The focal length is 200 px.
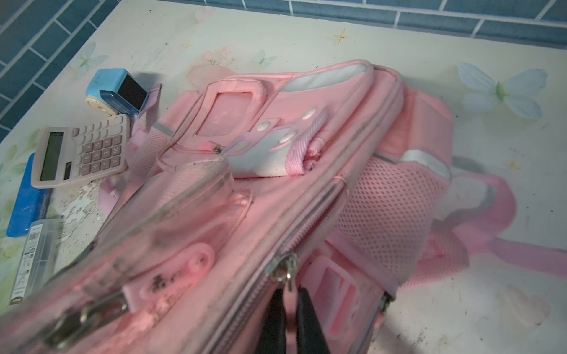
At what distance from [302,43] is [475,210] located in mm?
372

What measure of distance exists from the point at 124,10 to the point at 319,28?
0.575 meters

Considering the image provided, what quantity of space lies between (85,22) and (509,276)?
1.011 m

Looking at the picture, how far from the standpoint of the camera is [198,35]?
455 millimetres

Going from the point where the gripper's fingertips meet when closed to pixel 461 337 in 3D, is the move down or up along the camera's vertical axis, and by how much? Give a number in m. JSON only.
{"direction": "down", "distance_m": 0.097}

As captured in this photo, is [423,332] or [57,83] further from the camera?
[57,83]

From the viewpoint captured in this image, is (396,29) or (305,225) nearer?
(305,225)

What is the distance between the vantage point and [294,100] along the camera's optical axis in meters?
0.221

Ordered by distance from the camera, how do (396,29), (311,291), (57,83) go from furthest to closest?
(57,83)
(396,29)
(311,291)

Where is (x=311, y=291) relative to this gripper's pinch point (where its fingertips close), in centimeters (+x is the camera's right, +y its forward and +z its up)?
(1.2, 0.1, 0.2)

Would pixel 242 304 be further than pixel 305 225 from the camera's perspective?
No

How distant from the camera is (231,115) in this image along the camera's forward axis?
276mm

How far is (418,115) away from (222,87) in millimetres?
255

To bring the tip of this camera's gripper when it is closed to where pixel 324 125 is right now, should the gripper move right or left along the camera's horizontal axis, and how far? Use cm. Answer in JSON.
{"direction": "right", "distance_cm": 2.8}

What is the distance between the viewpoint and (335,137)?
0.144 m

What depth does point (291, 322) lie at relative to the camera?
0.077 m

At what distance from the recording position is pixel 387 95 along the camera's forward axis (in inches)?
6.73

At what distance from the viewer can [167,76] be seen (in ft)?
1.401

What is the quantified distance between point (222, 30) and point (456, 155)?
0.500 meters

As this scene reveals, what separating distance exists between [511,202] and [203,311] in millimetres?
338

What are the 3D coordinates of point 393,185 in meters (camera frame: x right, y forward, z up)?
(0.072, 0.134, -0.002)

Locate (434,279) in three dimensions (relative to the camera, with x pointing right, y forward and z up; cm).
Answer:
(15.8, 21.2, -9.5)

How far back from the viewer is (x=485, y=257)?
222 mm

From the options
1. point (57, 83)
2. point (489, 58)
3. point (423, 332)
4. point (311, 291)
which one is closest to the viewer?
point (311, 291)

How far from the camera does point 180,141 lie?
0.273 m

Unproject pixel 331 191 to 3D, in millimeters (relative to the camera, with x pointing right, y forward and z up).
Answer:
(25, 112, -4)

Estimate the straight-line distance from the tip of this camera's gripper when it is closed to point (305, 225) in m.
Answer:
0.032
